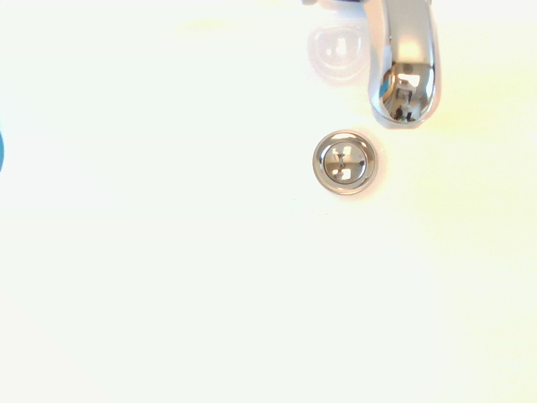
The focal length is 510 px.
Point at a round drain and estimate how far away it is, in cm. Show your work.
Position in the image: (345, 162)
Edge pixels: (313, 162), (376, 162)
Apparent size = 376 - 313 = 63 px
Real size: about 4.4 cm
Depth = focal length * real size / apparent size = 510 * 4.4 / 63 = 35.6 cm
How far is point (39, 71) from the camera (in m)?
0.378
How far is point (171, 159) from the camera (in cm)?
37.0
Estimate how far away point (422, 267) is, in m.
0.355
